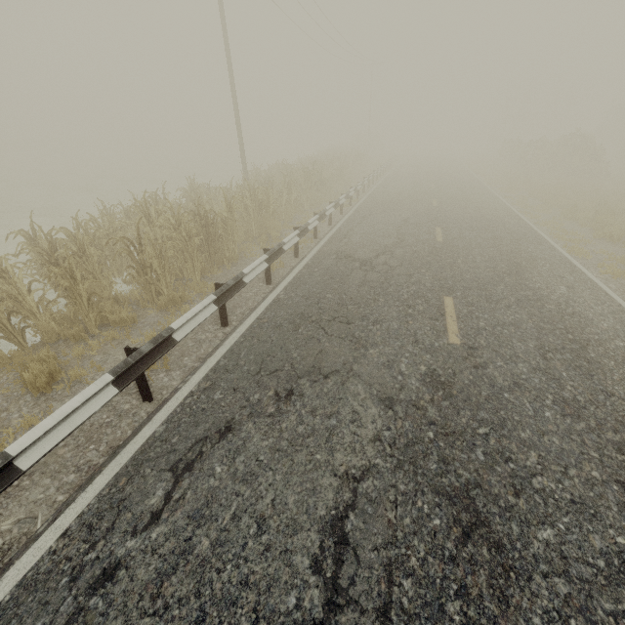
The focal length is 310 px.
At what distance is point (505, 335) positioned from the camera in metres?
5.37

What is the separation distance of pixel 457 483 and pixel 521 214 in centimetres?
1552

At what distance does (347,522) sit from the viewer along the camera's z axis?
277 centimetres

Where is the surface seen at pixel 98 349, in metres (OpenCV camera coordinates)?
(-3.69, 0.63, 5.38)

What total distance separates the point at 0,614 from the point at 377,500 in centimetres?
302

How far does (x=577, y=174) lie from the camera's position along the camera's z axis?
83.2ft

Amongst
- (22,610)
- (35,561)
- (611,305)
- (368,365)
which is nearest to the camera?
(22,610)

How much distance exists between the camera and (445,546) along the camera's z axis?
103 inches

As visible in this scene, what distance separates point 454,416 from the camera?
381 cm

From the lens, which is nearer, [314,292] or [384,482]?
[384,482]

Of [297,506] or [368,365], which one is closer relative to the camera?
[297,506]

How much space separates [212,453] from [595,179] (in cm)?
3240

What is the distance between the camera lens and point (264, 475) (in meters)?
3.19

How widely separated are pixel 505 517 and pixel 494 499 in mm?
157

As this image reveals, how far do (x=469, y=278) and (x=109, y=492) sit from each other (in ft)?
25.1

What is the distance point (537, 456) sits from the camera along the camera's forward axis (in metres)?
3.36

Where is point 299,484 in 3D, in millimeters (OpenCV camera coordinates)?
(-130, 1701, 3084)

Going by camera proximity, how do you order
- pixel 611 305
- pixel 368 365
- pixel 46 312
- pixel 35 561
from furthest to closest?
pixel 611 305 > pixel 46 312 > pixel 368 365 > pixel 35 561

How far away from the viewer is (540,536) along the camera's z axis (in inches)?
106

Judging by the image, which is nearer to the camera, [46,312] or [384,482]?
[384,482]

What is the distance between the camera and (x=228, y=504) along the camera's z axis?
2.94 meters

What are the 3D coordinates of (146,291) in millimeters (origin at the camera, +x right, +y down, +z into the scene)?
(-3513, -446, 6633)
